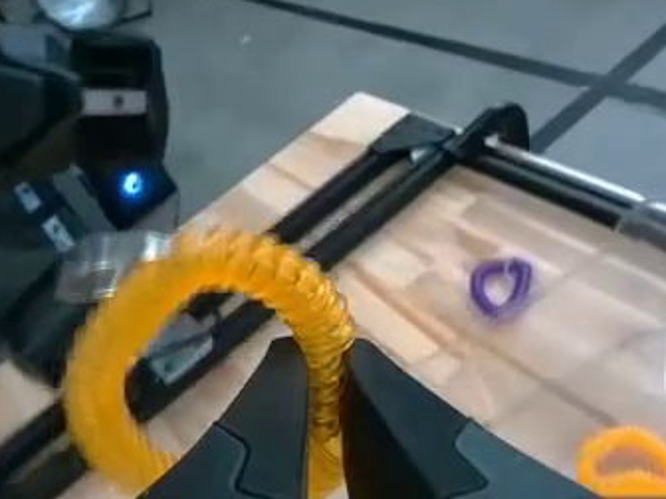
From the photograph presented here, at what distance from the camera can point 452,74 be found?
234.6cm

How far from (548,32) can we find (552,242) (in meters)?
2.053

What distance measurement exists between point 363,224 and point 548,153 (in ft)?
4.816

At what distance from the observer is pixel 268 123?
2489mm

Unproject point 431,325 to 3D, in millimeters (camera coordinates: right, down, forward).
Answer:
(74, 59, 500)

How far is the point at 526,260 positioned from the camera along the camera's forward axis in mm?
513

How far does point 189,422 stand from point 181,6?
3.585 m

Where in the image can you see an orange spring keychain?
(217, 359)

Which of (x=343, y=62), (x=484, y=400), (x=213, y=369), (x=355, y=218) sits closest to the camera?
(x=484, y=400)

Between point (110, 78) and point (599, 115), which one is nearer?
point (110, 78)

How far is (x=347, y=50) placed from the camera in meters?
2.696

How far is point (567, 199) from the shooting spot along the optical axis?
54.0 centimetres

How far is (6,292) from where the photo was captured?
41.4 cm

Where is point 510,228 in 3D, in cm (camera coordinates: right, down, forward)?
(14.4, -1.7, 54.5)

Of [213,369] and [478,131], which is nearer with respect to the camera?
[213,369]

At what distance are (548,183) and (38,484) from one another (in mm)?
477

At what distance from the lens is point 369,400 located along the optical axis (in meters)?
0.086

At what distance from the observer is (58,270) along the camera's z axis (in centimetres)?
42.4
